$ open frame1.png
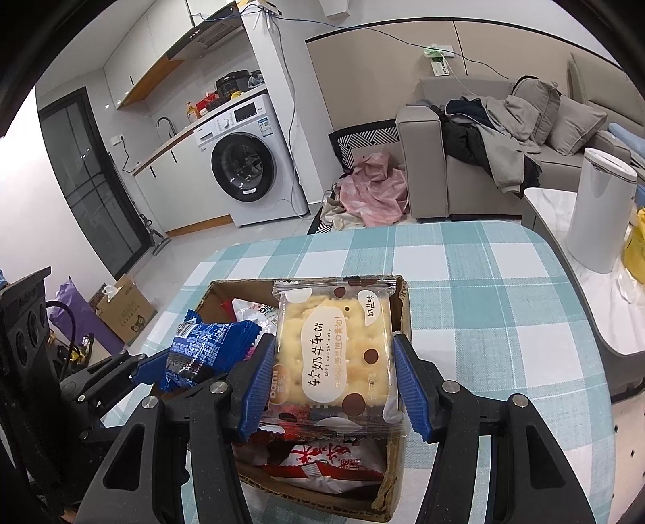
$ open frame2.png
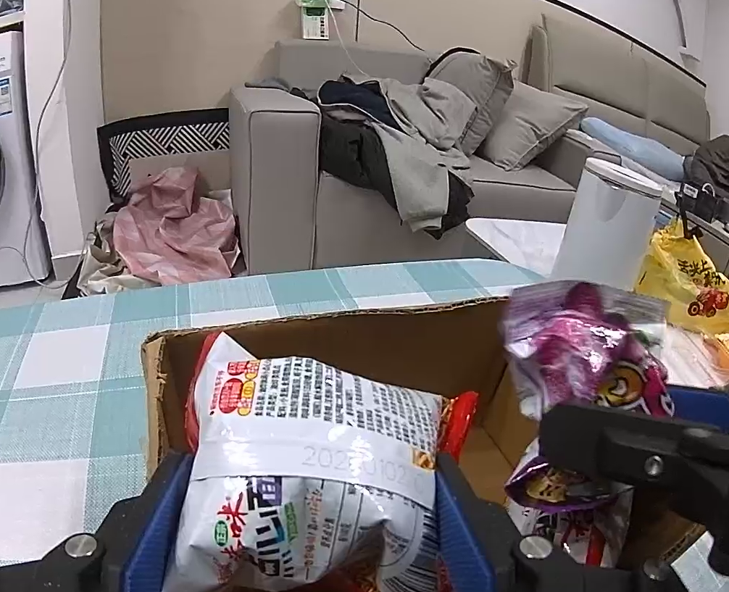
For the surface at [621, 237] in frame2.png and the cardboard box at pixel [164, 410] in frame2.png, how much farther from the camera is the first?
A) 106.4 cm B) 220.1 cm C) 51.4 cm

C

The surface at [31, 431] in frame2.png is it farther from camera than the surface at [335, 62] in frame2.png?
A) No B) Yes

A

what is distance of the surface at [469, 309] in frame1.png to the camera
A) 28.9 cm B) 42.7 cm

A

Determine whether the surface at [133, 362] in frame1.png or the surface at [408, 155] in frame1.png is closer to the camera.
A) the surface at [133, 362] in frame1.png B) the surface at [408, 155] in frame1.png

A

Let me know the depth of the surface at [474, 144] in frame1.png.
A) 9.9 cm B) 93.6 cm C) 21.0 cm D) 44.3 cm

B

